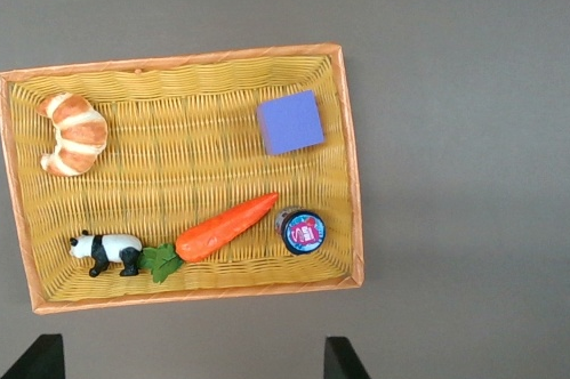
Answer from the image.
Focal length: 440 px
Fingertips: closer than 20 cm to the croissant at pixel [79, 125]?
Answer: no
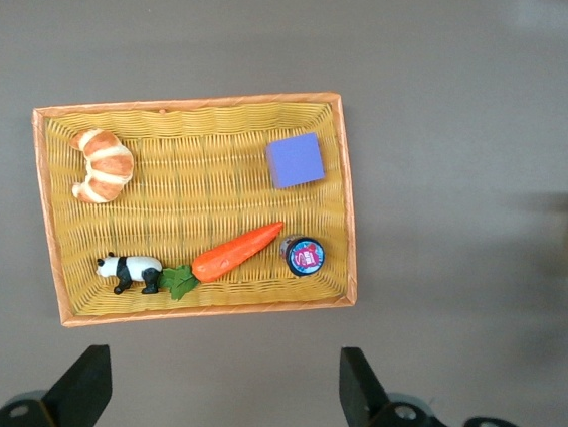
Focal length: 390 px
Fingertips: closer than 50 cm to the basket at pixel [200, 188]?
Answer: yes
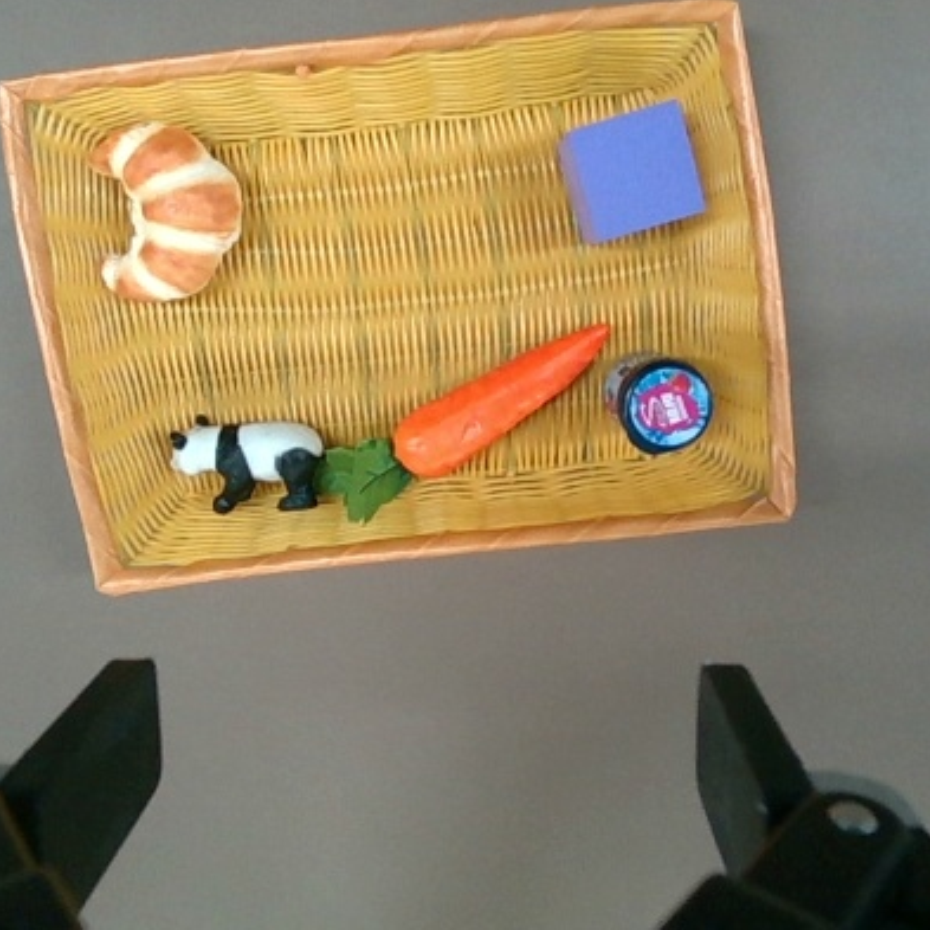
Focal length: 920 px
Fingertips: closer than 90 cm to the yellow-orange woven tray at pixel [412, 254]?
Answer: yes
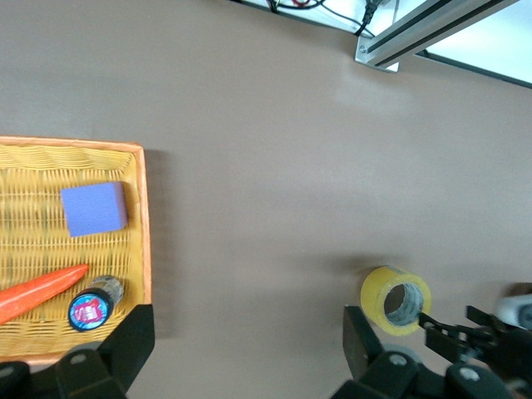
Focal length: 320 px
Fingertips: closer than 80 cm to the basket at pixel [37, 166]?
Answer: yes
